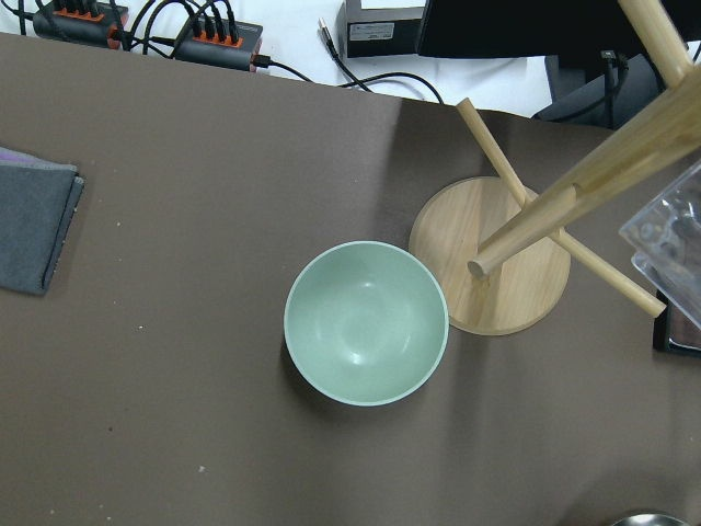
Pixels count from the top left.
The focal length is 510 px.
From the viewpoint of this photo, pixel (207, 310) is 471 millimetres away.
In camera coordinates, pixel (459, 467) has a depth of 448 millimetres.
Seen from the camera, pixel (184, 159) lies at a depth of 497 millimetres.
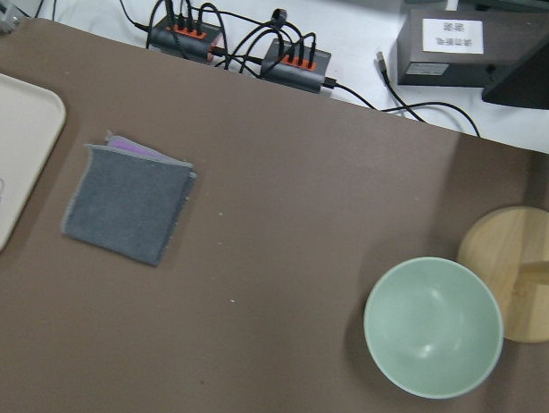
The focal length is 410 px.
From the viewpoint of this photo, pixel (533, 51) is 375 millimetres away.
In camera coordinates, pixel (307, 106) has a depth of 510 millimetres.
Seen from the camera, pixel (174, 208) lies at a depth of 482 millimetres.
